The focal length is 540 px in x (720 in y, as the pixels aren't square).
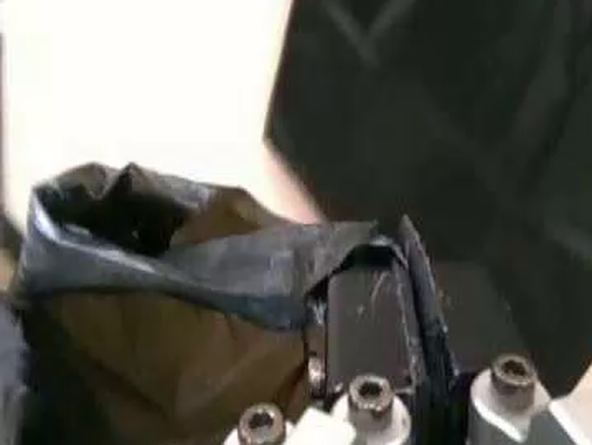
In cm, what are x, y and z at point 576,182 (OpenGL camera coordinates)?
(17.7, 1.9, -32.6)

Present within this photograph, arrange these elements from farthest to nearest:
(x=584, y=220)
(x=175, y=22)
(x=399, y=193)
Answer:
(x=175, y=22)
(x=399, y=193)
(x=584, y=220)

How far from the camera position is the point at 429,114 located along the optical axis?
372 mm

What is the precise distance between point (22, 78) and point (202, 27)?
1.063 ft

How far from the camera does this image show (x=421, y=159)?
385mm

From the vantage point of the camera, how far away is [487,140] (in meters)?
0.352

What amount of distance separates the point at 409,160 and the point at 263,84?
162 millimetres

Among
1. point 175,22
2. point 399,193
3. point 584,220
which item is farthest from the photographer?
point 175,22

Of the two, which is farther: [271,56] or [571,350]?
[271,56]

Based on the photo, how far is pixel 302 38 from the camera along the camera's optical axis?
1.395 feet

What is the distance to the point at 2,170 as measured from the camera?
3.142ft

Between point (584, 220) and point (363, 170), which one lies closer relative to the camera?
point (584, 220)

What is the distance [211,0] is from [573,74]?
316 mm

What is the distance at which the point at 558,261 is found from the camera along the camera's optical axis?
347 mm

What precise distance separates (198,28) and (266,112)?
0.325 feet

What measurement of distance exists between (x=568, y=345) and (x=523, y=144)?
0.371 ft

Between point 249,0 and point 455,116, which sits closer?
point 455,116

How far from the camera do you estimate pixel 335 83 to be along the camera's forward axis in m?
0.415

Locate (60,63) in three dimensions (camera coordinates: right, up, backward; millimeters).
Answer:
(-275, 139, -652)

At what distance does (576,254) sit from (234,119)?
31.8cm

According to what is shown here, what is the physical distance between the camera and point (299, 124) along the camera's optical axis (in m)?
0.450

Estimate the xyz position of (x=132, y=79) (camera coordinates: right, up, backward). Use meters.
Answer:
(-0.173, 0.114, -0.590)

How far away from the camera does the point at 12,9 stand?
67.5 centimetres
